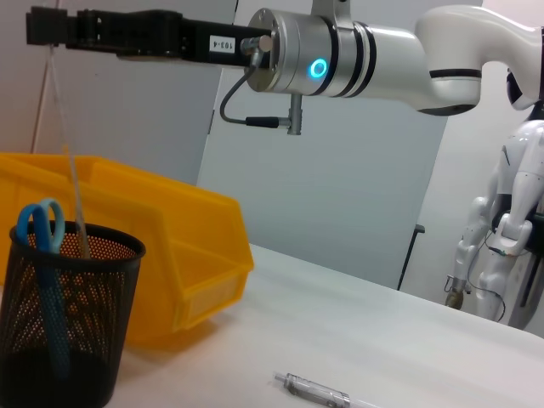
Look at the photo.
Query: dist the ruler at pixel (x=80, y=216) to the holder at pixel (x=64, y=319), in cm? Round it. Reply in plain English.
Result: distance from the ruler at pixel (x=80, y=216) to the holder at pixel (x=64, y=319) is roughly 11cm
Query: the holder at pixel (x=64, y=319) or the ruler at pixel (x=80, y=216) nearer to camera
Reply in plain English.
Result: Between the ruler at pixel (x=80, y=216) and the holder at pixel (x=64, y=319), the nearer to the camera turns out to be the holder.
Query: What's the straight distance from the scissors at pixel (x=42, y=280) over to pixel (x=471, y=178), in cm? Round it. Reply in plain English.
Result: The estimated distance from pixel (x=471, y=178) to the scissors at pixel (x=42, y=280) is 252cm.
Query: Which has the larger distance to the camera, the scissors at pixel (x=42, y=280) or pixel (x=186, y=181)? Reply in plain English.
Result: Between pixel (x=186, y=181) and the scissors at pixel (x=42, y=280), the one that lies farther from the camera is pixel (x=186, y=181).
Query: How far away from the viewer does pixel (x=144, y=223) sit, in cm? Round it. Reply in plain English.
Result: In this image, the depth of pixel (x=144, y=223) is roughly 41cm.
Query: How far away does pixel (x=471, y=178) sit from the point where this was shot, in cm? Round it. Reply in plain English.
Result: In this image, the depth of pixel (x=471, y=178) is roughly 255cm.
